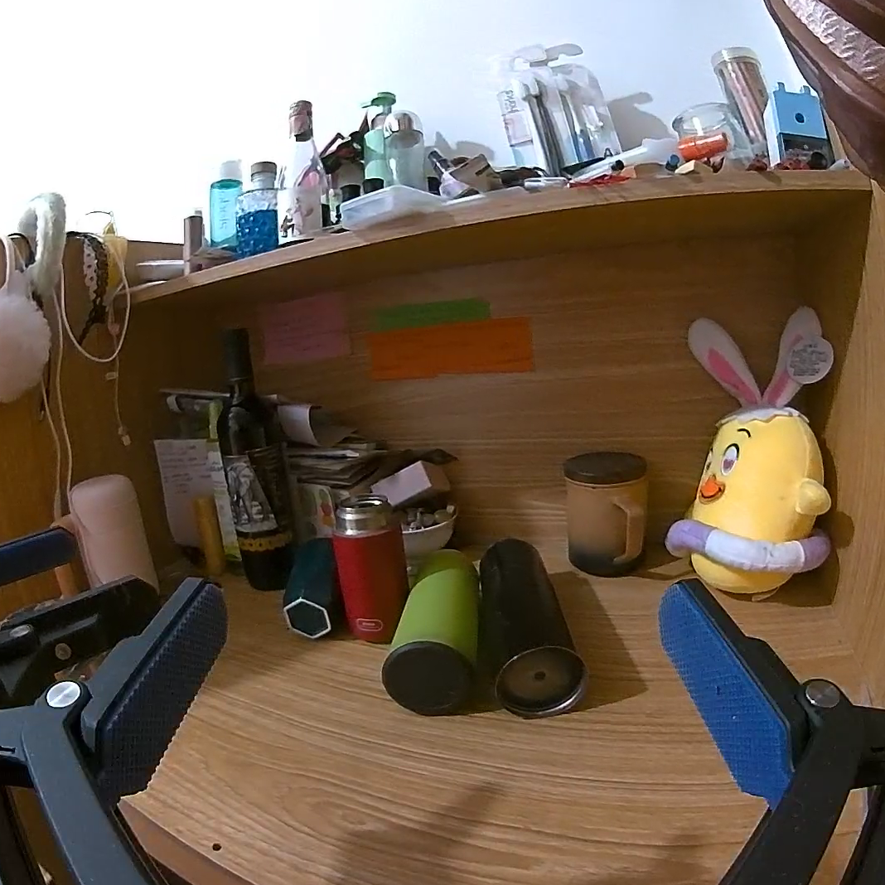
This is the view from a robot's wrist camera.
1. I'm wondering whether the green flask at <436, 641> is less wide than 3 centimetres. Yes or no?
No.
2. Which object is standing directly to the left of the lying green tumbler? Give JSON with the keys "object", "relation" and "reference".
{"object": "red flask", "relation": "left of", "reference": "green tumbler"}
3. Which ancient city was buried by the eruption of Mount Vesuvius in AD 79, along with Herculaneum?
Pompeii
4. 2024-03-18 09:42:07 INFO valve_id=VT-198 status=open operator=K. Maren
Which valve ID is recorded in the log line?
VT-198
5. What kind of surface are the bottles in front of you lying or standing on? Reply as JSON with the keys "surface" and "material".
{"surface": "desk", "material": "wood or wood-effect"}
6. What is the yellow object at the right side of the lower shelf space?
A plush chick with bunny ears
